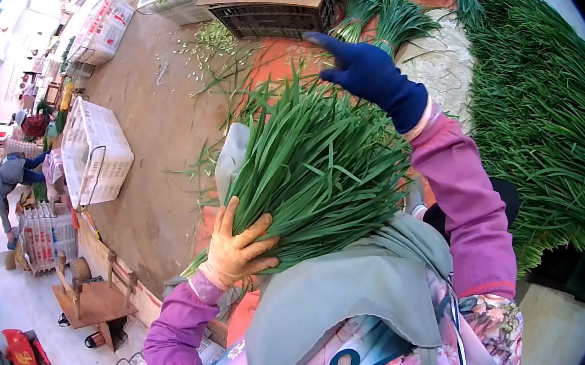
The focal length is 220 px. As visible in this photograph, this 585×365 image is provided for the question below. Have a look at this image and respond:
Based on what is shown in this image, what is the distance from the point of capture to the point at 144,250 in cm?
113.1

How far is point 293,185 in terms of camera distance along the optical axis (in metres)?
0.328

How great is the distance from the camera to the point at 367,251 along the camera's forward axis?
337 millimetres

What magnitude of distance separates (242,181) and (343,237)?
195mm

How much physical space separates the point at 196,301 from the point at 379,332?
0.924ft

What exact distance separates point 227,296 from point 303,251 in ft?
2.506

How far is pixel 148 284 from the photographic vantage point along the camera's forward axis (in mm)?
1118

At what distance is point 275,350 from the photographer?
7.32 inches

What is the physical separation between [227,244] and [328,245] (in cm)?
16.8

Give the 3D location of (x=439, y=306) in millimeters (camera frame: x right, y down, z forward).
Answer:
(164, 136, 175)

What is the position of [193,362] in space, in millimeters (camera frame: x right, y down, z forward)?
(-144, 265, 219)

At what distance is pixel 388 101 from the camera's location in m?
0.224

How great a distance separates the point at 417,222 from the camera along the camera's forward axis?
1.336 feet

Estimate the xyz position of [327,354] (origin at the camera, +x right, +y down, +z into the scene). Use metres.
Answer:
(0.038, 0.179, 0.178)

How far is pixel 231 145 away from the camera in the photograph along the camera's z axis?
0.441 metres

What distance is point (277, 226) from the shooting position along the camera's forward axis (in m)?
0.330

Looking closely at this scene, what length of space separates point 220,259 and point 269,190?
0.458 ft

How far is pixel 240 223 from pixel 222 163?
0.446 feet
